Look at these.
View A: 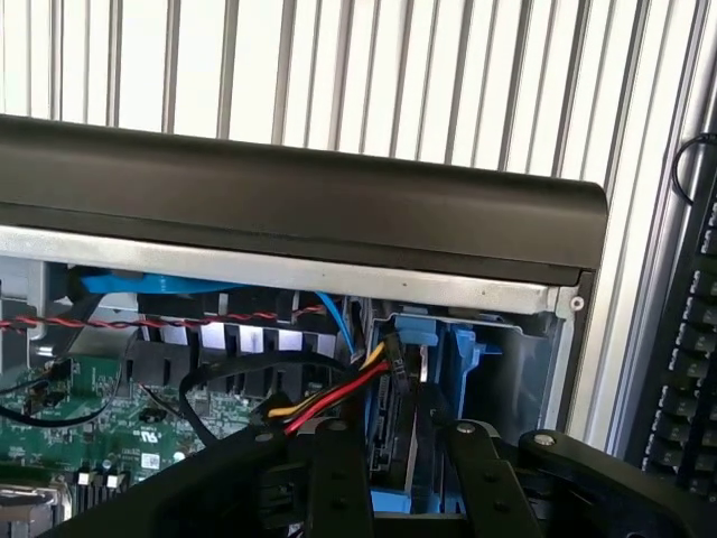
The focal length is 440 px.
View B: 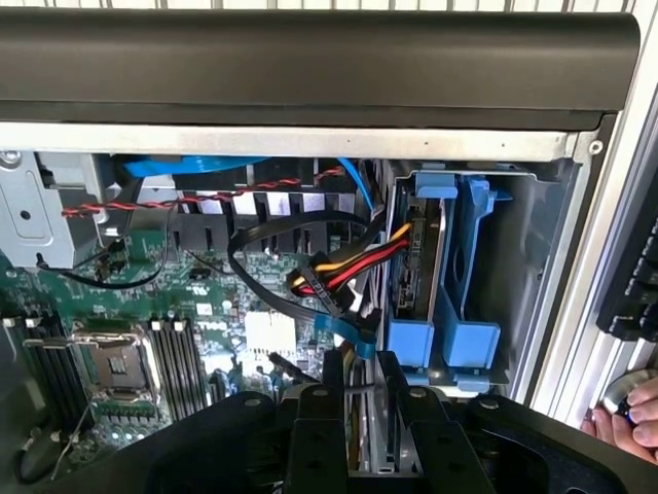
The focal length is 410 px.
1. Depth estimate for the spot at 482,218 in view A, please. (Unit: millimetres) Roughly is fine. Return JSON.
{"value_mm": 149}
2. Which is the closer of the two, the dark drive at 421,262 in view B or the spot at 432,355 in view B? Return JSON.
{"value": "dark drive at 421,262 in view B"}
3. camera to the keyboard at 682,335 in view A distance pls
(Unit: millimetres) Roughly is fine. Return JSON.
{"value_mm": 303}
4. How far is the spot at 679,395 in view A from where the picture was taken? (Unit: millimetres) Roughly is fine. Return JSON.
{"value_mm": 302}
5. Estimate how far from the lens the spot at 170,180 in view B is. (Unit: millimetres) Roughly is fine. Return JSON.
{"value_mm": 230}
